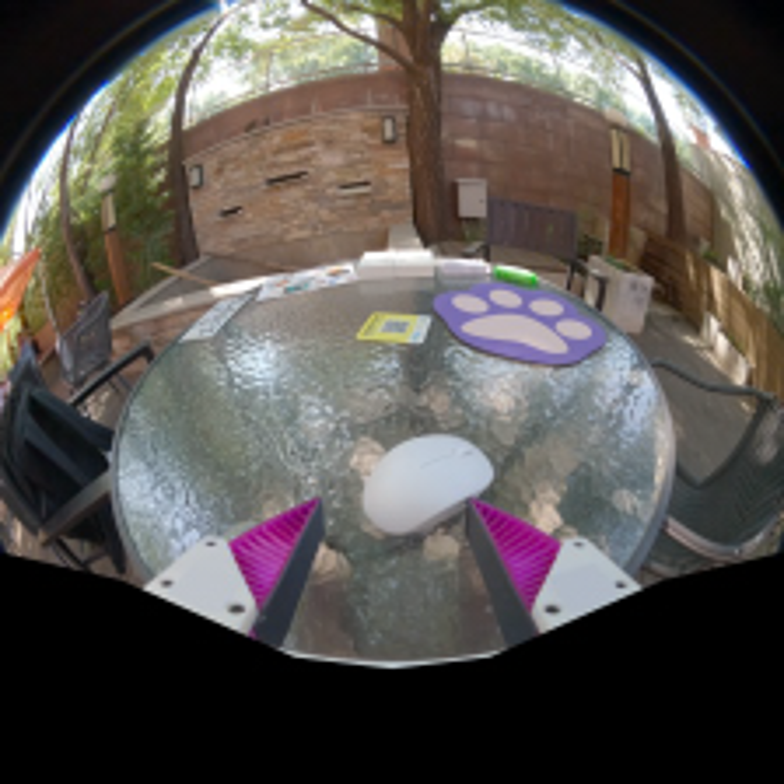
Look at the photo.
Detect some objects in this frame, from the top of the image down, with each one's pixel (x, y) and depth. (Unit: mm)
- white box: [470, 194], 2668 mm
- black patio chair: [509, 222], 1275 mm
- tree: [187, 250], 2829 mm
- white box: [372, 264], 577 mm
- green object: [523, 278], 541 mm
- white box: [628, 295], 1647 mm
- purple paw-shaped mat: [505, 320], 416 mm
- yellow printed card: [390, 327], 417 mm

